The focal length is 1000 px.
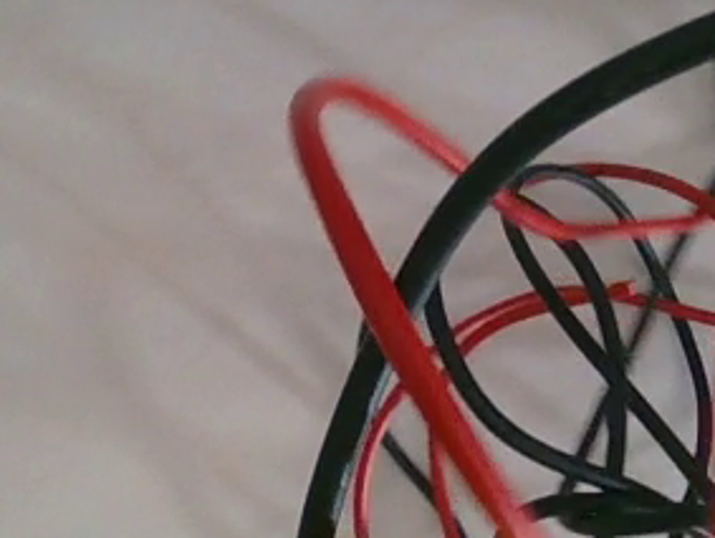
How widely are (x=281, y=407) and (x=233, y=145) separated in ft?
0.217

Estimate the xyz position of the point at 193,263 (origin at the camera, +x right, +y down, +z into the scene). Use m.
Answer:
(-0.041, -0.001, 0.244)

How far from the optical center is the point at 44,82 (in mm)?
250

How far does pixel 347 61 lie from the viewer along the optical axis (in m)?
0.249

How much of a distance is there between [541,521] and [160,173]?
12.4 centimetres

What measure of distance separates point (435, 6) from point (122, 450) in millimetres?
135

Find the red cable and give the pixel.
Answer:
(372,266)

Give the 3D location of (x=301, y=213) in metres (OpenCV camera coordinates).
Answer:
(-0.014, -0.014, 0.245)

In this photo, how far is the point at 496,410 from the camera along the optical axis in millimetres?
236

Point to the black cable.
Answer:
(594, 92)

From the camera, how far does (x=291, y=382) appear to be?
241 mm

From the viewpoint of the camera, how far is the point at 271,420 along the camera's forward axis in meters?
0.240

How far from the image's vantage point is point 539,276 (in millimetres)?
240

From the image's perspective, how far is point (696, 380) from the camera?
0.238 meters

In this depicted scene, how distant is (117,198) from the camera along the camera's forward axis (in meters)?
0.246

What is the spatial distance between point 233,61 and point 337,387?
0.086m
